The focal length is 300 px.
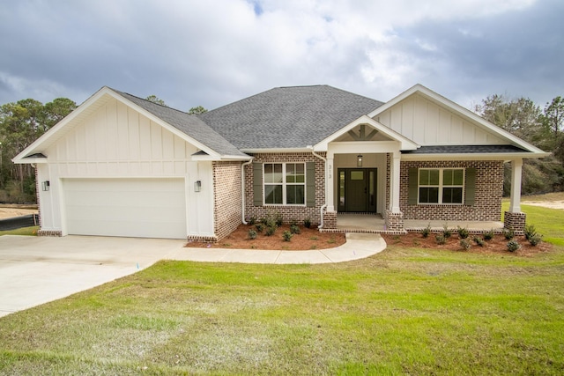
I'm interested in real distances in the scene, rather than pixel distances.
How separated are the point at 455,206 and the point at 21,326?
13192 millimetres

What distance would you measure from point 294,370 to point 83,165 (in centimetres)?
1032

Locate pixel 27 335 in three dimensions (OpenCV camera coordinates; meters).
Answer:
(-3.52, 2.05, 4.14)

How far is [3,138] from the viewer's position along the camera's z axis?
39531 mm

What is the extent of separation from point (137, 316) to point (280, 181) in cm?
815

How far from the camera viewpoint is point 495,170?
1165 cm

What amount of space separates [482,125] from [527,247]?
15.4 feet

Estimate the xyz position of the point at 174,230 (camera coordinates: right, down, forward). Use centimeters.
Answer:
(-367, 144, 1016)

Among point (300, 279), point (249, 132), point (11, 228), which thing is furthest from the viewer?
point (11, 228)

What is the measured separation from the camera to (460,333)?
404cm

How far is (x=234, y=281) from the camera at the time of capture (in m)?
6.33

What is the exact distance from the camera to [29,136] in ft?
135

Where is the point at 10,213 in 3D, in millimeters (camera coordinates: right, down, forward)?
(-25494, 2396, 28062)

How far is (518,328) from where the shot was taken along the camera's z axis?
412 centimetres

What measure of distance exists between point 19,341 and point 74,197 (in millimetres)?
8046

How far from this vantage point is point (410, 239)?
32.1ft

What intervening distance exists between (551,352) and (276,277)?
4.45 meters

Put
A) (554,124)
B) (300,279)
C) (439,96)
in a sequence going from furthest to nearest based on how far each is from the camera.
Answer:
(554,124)
(439,96)
(300,279)

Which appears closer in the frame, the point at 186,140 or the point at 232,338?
the point at 232,338

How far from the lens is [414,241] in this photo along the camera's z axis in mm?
9547

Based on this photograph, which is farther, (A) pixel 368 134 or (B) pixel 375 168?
(B) pixel 375 168

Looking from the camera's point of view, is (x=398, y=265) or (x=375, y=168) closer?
(x=398, y=265)

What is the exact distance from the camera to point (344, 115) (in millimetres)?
13805
